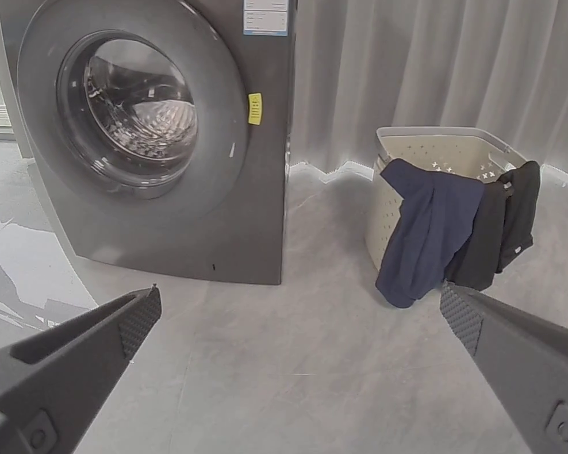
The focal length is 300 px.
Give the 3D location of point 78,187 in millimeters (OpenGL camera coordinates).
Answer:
(-470, 65, -610)

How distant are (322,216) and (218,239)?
0.43m

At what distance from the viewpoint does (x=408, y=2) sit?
2.386 feet

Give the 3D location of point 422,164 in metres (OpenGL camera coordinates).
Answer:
(0.408, 0.168, -0.815)

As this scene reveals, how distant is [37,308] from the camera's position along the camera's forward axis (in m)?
0.68

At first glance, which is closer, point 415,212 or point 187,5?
point 187,5

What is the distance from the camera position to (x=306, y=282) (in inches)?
32.06

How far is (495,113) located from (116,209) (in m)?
1.35

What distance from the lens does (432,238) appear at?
57.4cm

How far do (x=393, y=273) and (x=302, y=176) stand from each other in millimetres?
632

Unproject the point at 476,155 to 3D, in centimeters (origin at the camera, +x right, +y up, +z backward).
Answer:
(58.1, 18.6, -78.3)

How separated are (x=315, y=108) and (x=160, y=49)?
0.74 metres

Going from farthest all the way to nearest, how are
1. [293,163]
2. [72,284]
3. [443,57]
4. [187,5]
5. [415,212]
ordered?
[293,163]
[443,57]
[72,284]
[415,212]
[187,5]

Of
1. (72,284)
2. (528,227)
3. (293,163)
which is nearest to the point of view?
(528,227)

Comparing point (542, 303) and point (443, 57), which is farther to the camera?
point (443, 57)

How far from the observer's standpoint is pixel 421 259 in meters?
0.60

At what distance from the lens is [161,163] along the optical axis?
1.910 feet

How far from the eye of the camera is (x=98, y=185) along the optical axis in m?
0.61

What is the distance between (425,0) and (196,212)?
0.92m

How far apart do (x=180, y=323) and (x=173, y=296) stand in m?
0.08

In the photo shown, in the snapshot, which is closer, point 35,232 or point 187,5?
point 187,5

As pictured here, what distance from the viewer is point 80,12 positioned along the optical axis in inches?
14.08

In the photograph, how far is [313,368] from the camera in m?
0.64
